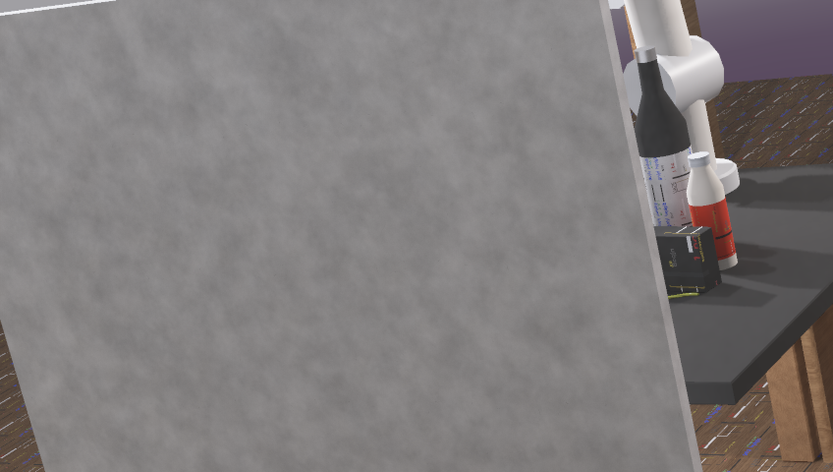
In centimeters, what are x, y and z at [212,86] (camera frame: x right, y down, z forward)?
(-25.0, -18.4, 252.5)

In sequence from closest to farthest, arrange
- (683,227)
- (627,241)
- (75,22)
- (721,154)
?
(627,241)
(75,22)
(683,227)
(721,154)

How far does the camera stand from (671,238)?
9.183 ft

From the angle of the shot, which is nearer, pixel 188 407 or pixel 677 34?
pixel 188 407

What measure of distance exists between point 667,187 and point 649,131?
8.5 cm

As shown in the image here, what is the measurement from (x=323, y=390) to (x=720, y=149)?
4.20 meters

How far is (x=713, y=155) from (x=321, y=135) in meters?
0.96

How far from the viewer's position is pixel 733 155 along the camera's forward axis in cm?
681.5

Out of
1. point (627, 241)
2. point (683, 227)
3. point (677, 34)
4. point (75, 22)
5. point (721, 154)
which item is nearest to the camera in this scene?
point (627, 241)

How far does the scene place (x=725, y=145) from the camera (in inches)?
274.28

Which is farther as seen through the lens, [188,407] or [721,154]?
[721,154]

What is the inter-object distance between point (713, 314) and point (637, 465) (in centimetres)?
38.1

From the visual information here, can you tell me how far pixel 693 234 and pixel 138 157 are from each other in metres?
0.75

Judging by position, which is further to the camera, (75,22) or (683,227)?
(683,227)

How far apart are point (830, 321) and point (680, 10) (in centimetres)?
148.0

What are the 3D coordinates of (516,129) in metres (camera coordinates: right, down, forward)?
(0.112, -0.120, 2.315)

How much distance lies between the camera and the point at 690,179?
9.371 ft

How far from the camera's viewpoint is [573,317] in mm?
2364

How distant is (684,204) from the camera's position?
295.3cm

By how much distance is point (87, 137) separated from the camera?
8.741ft

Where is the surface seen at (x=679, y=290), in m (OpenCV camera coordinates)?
(0.360, 0.075, 2.822)

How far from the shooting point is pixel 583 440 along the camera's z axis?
7.931 ft

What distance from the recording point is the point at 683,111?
125.28 inches
